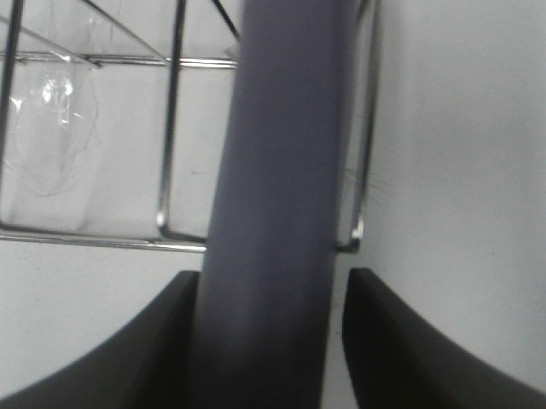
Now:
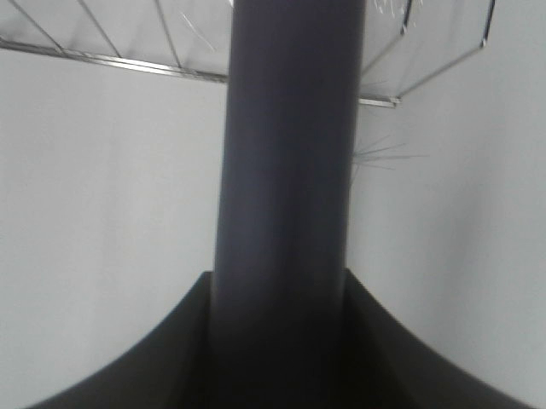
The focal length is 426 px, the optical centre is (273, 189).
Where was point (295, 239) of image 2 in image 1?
moved
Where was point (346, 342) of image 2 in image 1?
on the gripper
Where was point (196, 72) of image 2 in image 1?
[34, 230]
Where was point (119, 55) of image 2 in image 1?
out of view
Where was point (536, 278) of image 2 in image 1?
out of view
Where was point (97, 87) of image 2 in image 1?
out of view
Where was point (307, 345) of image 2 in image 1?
moved
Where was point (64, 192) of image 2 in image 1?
out of view
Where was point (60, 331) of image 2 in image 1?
out of view
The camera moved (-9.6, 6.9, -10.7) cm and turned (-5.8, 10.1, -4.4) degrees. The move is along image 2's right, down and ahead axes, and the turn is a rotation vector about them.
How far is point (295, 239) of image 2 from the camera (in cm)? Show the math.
Match in image 1: it moved, so can't triangulate
Estimated depth ≈ 9.1 cm
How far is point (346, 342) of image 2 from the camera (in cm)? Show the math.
Match in image 1: it moves with the camera, so can't triangulate
Estimated depth ≈ 9.7 cm
